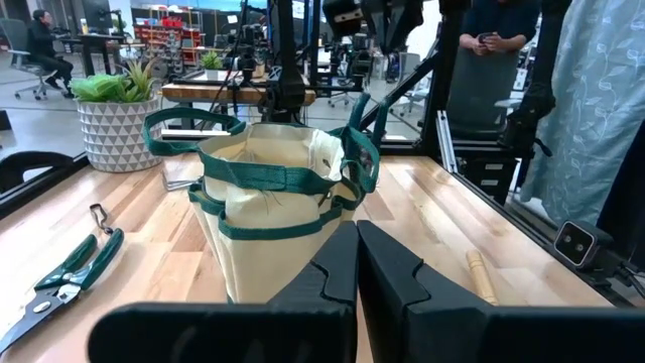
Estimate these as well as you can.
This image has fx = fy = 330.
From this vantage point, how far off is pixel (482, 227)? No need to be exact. 49 cm
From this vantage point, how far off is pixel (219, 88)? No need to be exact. 173 cm
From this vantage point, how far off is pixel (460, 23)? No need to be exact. 69 cm
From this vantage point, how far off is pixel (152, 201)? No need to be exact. 51 cm
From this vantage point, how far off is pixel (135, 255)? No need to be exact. 38 cm
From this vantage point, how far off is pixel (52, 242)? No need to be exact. 39 cm
